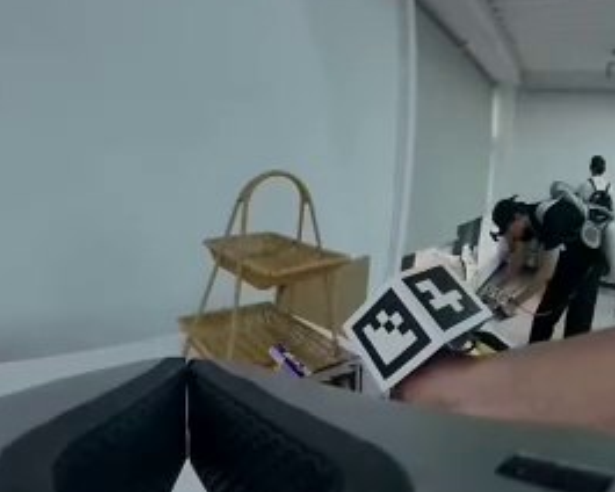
depth order the point at x=349, y=207 vs the point at x=77, y=281 - farther = The point at x=349, y=207.
farther of the point at x=500, y=45 and the point at x=254, y=421 = The point at x=500, y=45.
far object the point at x=365, y=270 vs the point at x=456, y=8 = The point at x=456, y=8.
depth reading for the point at x=272, y=75 = 93 cm.
distance from the point at x=365, y=270 to the point at x=254, y=421 = 153 cm.
est. distance the point at x=456, y=8 to the point at x=272, y=75 = 228 cm.
